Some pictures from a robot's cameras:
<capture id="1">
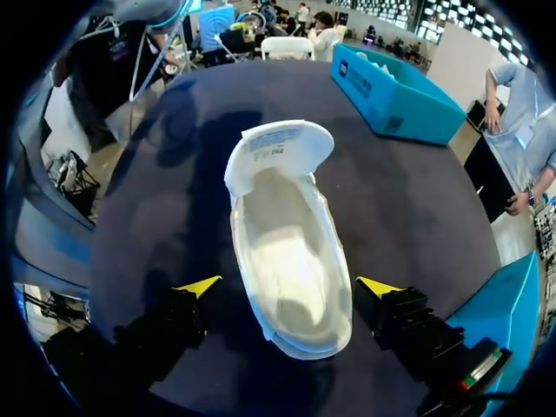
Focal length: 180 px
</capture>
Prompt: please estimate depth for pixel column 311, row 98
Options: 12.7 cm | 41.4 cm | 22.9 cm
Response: 41.4 cm

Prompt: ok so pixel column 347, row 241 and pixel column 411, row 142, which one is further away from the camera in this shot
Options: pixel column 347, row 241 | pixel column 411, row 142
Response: pixel column 411, row 142

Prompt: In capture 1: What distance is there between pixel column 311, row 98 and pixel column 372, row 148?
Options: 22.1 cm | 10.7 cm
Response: 22.1 cm

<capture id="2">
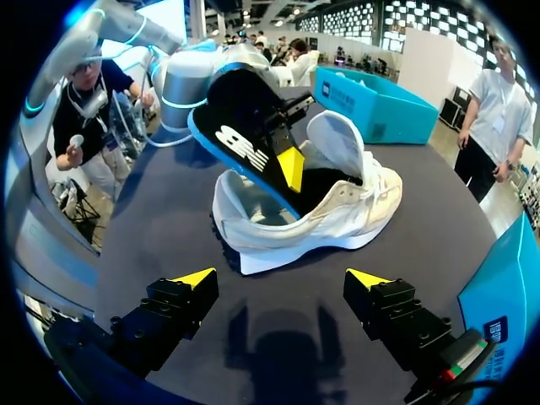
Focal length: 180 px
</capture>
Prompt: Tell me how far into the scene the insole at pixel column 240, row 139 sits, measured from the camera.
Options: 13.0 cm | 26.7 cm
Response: 13.0 cm

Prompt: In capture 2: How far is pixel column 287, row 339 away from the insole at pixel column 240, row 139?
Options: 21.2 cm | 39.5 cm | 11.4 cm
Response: 21.2 cm

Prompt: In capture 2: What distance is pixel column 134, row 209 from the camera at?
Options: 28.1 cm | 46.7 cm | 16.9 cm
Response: 28.1 cm

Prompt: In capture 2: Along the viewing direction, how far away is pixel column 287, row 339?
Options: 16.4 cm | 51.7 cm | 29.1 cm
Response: 16.4 cm

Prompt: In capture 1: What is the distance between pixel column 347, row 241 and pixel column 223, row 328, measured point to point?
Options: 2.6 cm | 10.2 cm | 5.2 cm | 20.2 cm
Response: 20.2 cm

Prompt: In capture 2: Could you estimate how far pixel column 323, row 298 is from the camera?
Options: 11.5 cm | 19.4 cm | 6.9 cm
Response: 19.4 cm

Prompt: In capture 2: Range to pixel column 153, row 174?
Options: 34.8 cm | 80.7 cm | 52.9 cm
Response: 34.8 cm

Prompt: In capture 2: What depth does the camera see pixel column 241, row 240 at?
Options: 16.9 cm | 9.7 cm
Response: 16.9 cm

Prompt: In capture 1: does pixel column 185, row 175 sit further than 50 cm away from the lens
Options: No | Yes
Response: No

